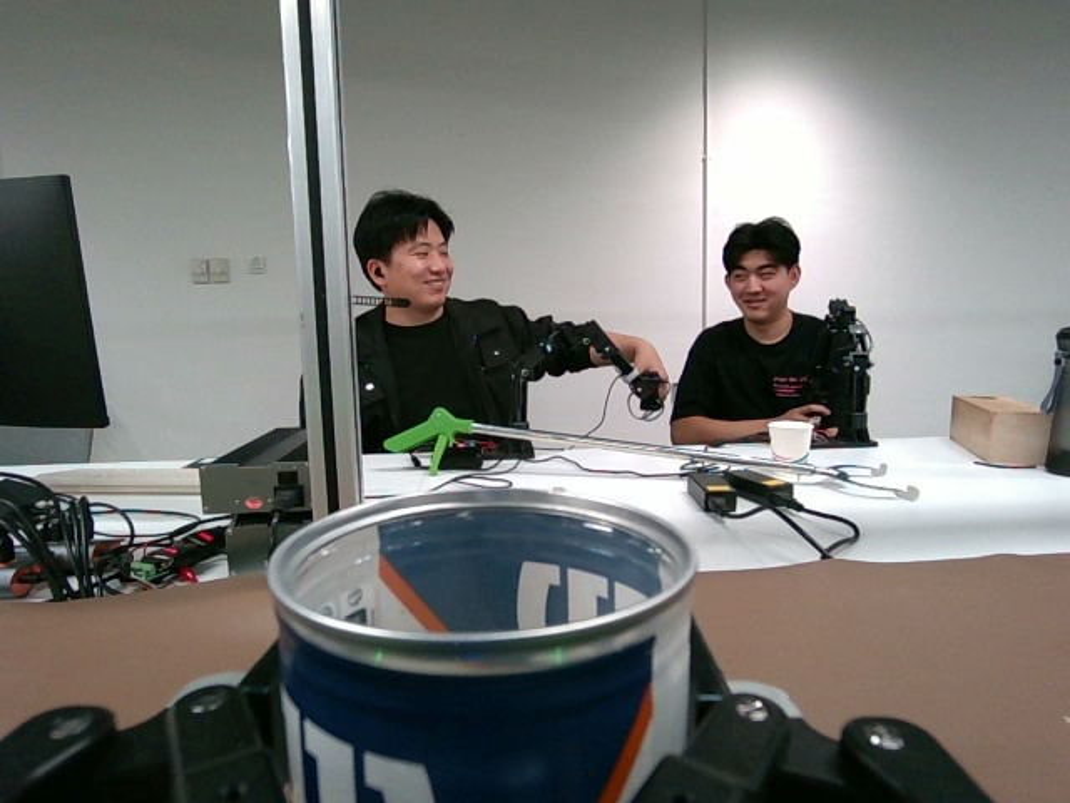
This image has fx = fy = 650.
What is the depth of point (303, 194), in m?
0.53
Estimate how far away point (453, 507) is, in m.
0.17
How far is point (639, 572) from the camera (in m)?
0.15
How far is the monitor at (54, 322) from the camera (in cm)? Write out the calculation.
True span ≈ 31.9 cm
Edges: (54, 176), (54, 427)
Span in the image = 427 - 176 = 251 px
Distance = focal length × true span / span in the image = 650 × 31.9 / 251 = 82.6 cm
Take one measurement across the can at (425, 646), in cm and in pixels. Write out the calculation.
True span ≈ 7.1 cm
Edges: (280, 646), (687, 646)
Span in the image = 687 - 280 = 407 px
